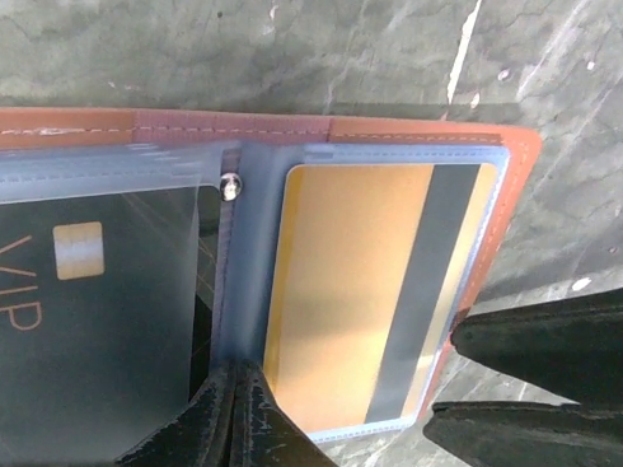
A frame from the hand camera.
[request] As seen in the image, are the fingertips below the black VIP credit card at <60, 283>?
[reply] Yes
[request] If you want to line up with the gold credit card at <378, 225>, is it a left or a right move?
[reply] Right
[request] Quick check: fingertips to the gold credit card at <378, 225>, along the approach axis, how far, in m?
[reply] 0.016 meters
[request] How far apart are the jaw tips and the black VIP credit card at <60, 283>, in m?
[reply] 0.062 meters
